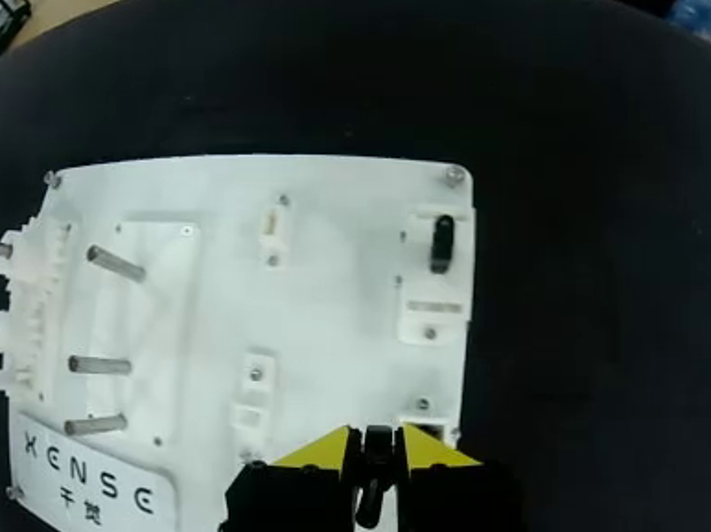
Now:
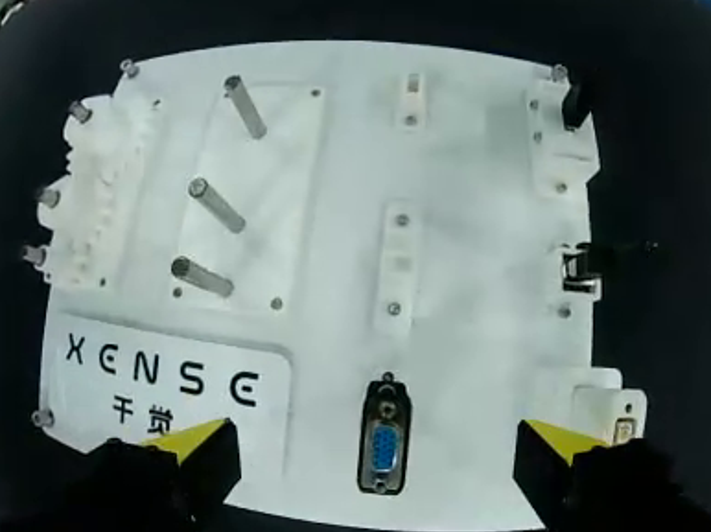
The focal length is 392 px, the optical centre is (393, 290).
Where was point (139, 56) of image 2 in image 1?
[62, 163]
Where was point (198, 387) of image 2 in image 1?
[113, 492]
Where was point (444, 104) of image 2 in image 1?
[314, 235]
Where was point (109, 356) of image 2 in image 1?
[53, 455]
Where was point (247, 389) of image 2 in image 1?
[146, 500]
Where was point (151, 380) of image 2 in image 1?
[83, 480]
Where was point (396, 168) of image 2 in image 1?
[257, 316]
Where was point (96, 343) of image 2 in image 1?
[44, 443]
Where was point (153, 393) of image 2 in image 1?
[85, 490]
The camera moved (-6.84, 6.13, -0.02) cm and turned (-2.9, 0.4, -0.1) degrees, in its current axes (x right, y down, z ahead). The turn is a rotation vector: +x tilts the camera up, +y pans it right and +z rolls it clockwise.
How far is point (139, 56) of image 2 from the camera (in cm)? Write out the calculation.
In image 1: (62, 163)
Lens distortion: too large to triangulate
Estimated depth: about 20.7 cm
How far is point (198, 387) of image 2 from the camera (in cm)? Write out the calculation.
In image 1: (113, 492)
Lens distortion: too large to triangulate
Estimated depth: about 15.9 cm
